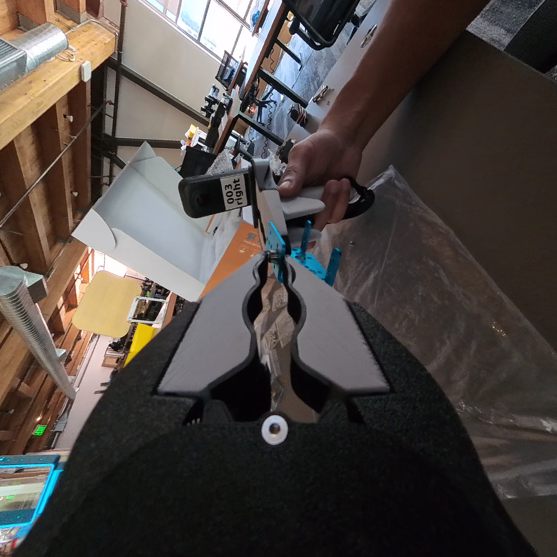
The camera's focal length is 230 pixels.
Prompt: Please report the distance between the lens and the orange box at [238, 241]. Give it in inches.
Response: roughly 18.8 inches

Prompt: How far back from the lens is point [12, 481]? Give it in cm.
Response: roughly 410.7 centimeters

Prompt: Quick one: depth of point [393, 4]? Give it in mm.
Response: roughly 239 millimeters

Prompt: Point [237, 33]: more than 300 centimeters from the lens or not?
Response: yes

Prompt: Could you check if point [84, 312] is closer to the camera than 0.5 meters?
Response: no

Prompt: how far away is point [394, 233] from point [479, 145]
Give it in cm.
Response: roughly 9.7 centimeters

